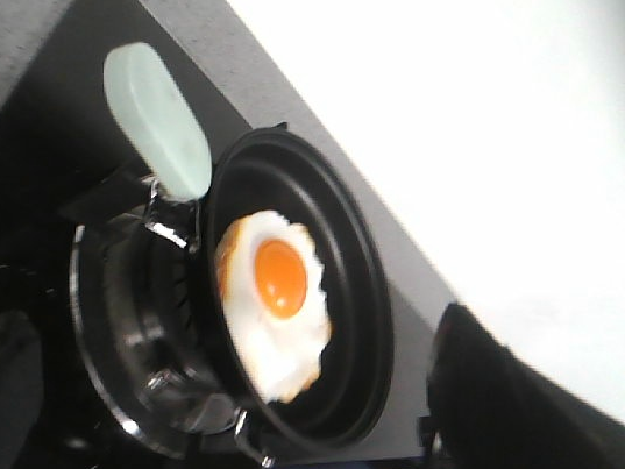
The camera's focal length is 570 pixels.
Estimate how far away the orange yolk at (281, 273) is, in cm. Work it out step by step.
True span ≈ 4.1 cm
Opposite edges: (281, 240), (281, 318)
Span in pixels = 318 − 240 = 78 px
Depth = focal length × true span ÷ span in pixels = 570 × 4.1 ÷ 78 = 30.0 cm
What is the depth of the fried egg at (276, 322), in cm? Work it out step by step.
True span ≈ 9.8 cm
Opposite edges: (261, 211), (287, 402)
Span in pixels = √((287 − 261)² + (402 − 211)²) = 193 px
Depth = focal length × true span ÷ span in pixels = 570 × 9.8 ÷ 193 = 28.9 cm
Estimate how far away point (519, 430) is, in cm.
7.9
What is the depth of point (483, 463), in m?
0.086
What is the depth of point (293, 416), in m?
0.281
